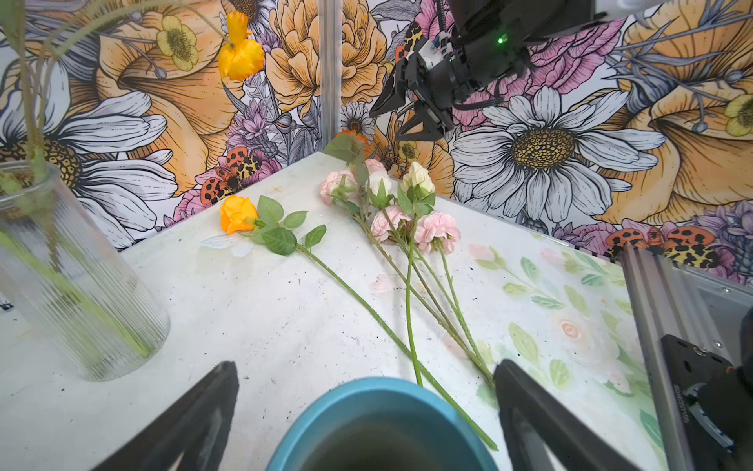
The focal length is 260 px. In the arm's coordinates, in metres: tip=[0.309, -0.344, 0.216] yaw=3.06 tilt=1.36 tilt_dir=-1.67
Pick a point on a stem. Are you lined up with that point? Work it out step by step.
Stem: pixel (302, 249)
Where the gripper would land, going straight down: (368, 377)
Error right in the image: about -0.091 m
Error up in the image: about 0.270 m
Image right, in the arm's axes = (cos(yaw), sin(yaw)) = (cos(3.06), sin(3.06)) = (-0.997, 0.082)
Image up, in the arm's axes = (-sin(yaw), cos(yaw)) = (-0.082, -0.997)
Move = error right * image right + error up * image up = -0.091 * (-0.997, 0.082) + 0.270 * (-0.082, -0.997) = (0.069, -0.277) m
Target = tip + move = (0.309, -0.344) + (0.069, -0.277) = (0.378, -0.621) m
Length of the move = sqrt(0.069^2 + (-0.277)^2) = 0.285 m
Lined up (within 0.02 m)? 0.285 >= 0.02, so no
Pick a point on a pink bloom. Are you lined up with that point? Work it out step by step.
Pink bloom: pixel (435, 224)
Where the gripper would land, going straight down: (368, 377)
Error right in the image: about 0.123 m
Error up in the image: about 0.299 m
Image right, in the arm's axes = (cos(yaw), sin(yaw)) = (cos(3.06), sin(3.06)) = (-0.997, 0.082)
Image up, in the arm's axes = (-sin(yaw), cos(yaw)) = (-0.082, -0.997)
Move = error right * image right + error up * image up = 0.123 * (-0.997, 0.082) + 0.299 * (-0.082, -0.997) = (-0.147, -0.288) m
Target = tip + move = (0.309, -0.344) + (-0.147, -0.288) = (0.162, -0.632) m
Length of the move = sqrt((-0.147)^2 + (-0.288)^2) = 0.323 m
Lined up (within 0.02 m)? 0.323 >= 0.02, so no
